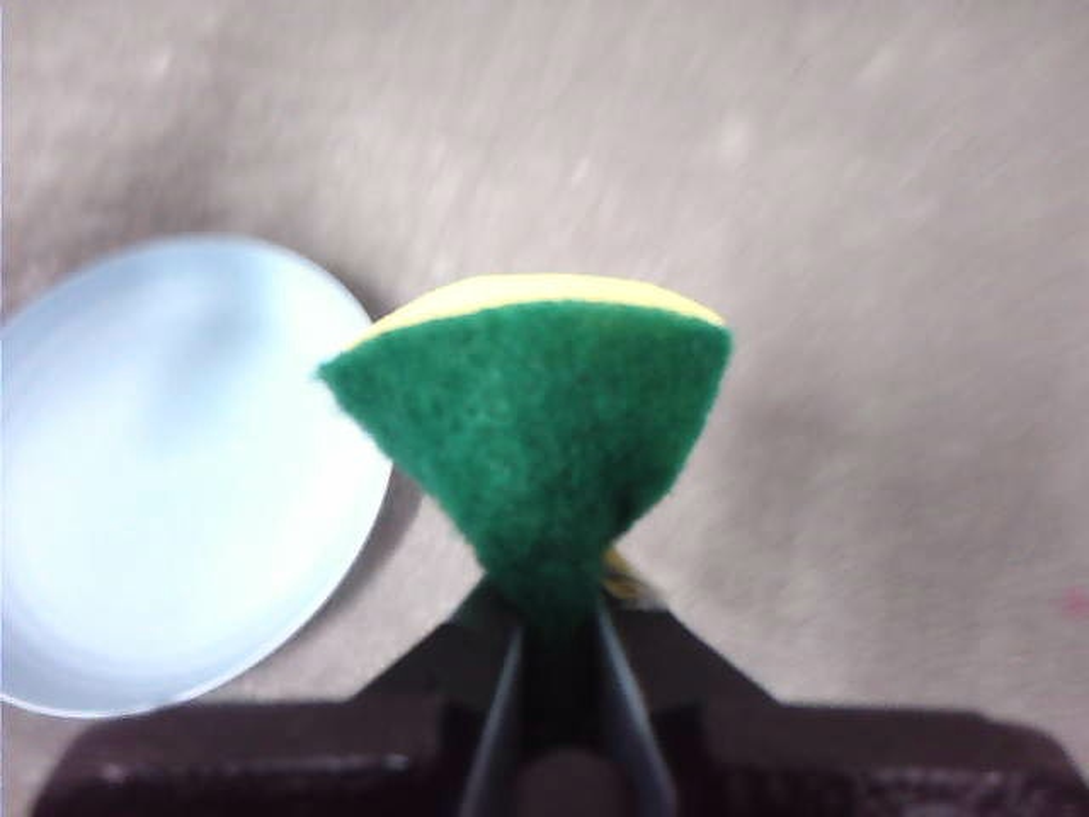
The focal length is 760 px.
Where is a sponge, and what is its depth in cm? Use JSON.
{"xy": [541, 400], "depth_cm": 9.6}
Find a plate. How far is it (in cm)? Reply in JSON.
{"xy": [194, 492], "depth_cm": 31.9}
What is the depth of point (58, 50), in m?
0.44
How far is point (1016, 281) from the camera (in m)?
0.33
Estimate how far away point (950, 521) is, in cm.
29.3
